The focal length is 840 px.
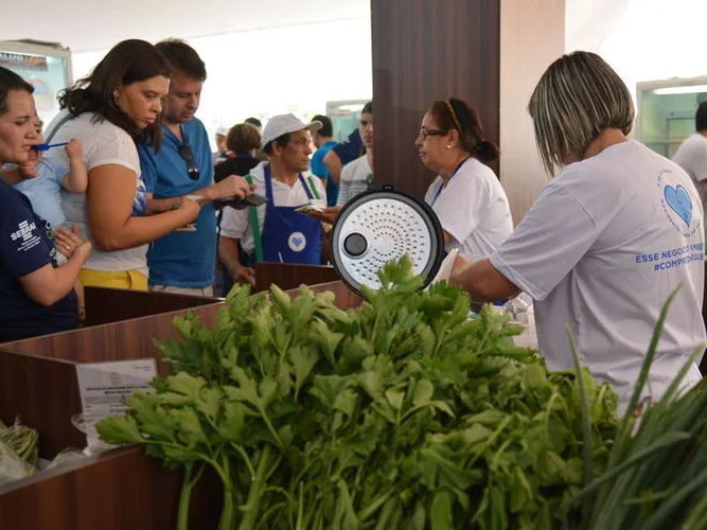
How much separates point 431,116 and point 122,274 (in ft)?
3.88

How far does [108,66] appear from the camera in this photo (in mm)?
2363

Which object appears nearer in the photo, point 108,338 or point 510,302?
point 108,338

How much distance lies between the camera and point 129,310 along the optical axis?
88.0 inches

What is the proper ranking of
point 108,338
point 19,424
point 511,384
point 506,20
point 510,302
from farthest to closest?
1. point 506,20
2. point 510,302
3. point 108,338
4. point 19,424
5. point 511,384

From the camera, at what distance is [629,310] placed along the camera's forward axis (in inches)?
66.0

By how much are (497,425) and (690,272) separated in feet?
3.63

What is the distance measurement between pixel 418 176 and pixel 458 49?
0.55 m

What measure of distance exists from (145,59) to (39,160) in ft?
1.42

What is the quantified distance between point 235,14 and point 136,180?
7503mm

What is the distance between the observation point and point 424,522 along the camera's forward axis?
0.74 meters

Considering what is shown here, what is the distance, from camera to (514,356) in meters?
0.89

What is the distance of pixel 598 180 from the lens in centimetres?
164

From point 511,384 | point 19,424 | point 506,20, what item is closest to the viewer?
point 511,384

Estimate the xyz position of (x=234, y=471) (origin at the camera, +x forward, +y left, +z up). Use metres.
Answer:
(0.87, 0.12, -0.21)

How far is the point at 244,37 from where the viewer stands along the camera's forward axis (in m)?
10.6

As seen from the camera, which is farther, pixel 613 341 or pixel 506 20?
pixel 506 20

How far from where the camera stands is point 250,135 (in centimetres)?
576

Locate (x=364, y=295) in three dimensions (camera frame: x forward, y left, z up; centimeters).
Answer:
(94, -1, -3)

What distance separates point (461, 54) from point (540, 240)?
78.1 inches

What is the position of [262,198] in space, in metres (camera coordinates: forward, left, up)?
(2.89, 0.31, 0.23)

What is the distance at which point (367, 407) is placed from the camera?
31.8 inches
